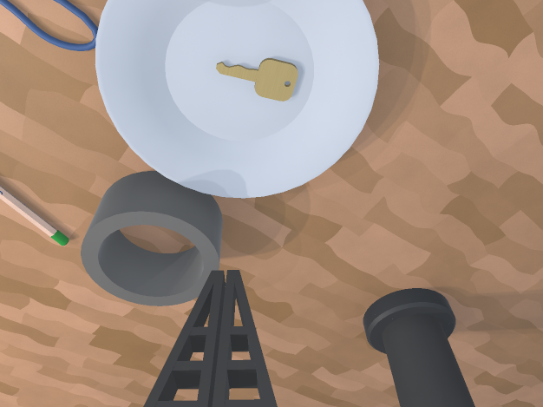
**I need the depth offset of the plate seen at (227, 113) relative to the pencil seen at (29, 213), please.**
-4.4 cm

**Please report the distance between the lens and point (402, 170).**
32.5 cm

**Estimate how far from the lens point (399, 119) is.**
29.7 cm

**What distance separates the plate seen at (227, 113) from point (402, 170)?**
14.2 cm

